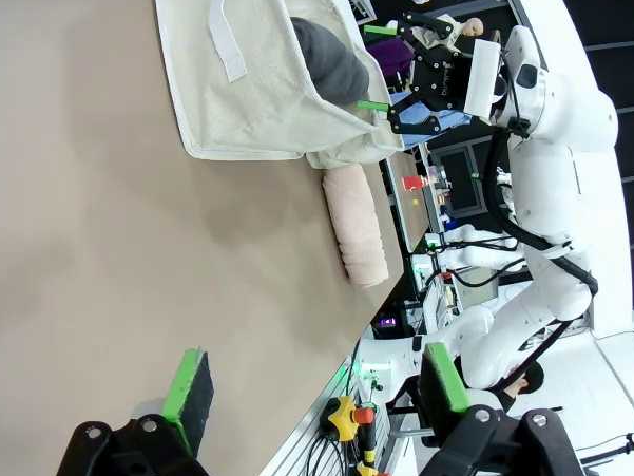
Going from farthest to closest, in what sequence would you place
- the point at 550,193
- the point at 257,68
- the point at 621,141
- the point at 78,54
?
the point at 621,141 → the point at 550,193 → the point at 257,68 → the point at 78,54

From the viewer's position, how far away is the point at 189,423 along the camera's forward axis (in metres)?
0.10

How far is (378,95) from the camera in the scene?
0.82 meters

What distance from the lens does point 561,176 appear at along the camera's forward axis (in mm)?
416

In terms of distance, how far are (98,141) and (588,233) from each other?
0.59 meters

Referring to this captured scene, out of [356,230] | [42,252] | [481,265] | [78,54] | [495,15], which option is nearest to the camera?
[42,252]

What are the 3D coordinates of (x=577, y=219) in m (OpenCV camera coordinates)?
(0.348, -0.028, 0.429)

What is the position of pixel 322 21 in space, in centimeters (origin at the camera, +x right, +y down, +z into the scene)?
(0.9, -33.9, 53.6)

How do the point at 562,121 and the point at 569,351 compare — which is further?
the point at 569,351

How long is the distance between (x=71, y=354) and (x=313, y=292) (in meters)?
0.38

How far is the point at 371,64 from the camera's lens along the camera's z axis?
2.597 ft

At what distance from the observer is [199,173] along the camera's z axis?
363 mm

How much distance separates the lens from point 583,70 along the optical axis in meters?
3.18

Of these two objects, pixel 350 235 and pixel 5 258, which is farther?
pixel 350 235

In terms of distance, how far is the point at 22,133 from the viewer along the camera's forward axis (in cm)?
19.0

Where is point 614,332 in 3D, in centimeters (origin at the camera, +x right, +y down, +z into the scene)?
(322.2, 99.3, 315.5)

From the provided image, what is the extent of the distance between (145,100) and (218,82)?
0.07 m

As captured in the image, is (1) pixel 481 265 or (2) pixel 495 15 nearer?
(1) pixel 481 265

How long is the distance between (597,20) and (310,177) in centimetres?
463.0

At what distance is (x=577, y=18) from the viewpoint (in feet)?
10.18

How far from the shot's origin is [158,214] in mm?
300

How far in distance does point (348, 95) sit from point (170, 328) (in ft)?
1.15

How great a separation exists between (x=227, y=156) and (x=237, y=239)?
9.1cm
